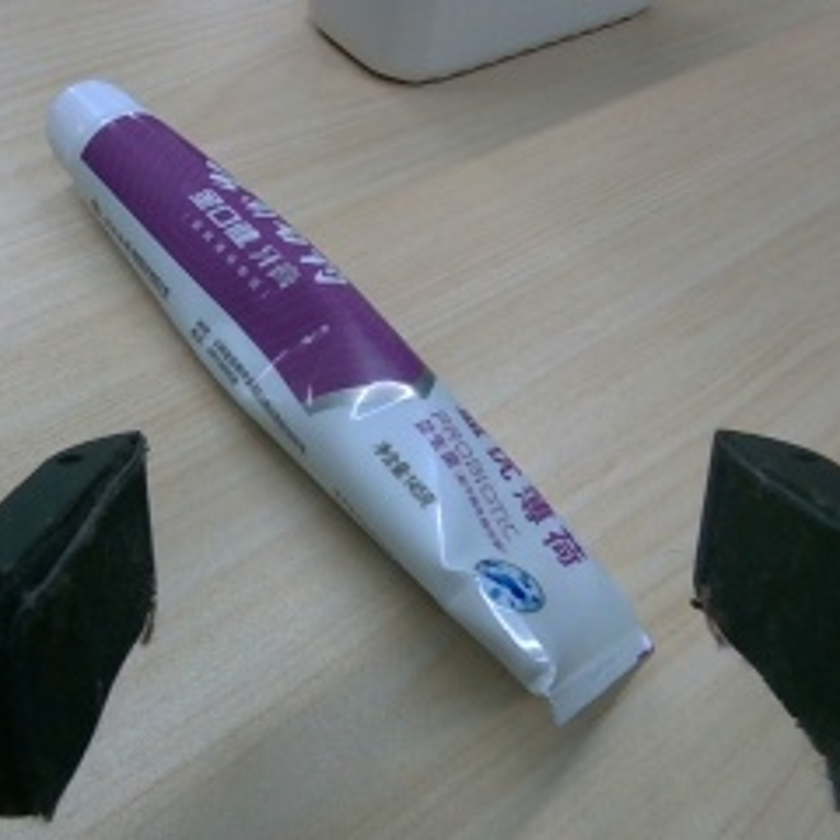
Before I do anything, I need to know how wide the toothpaste tube seen at (299, 344) is. (Unit: inches) Leave out the unit.

1.3

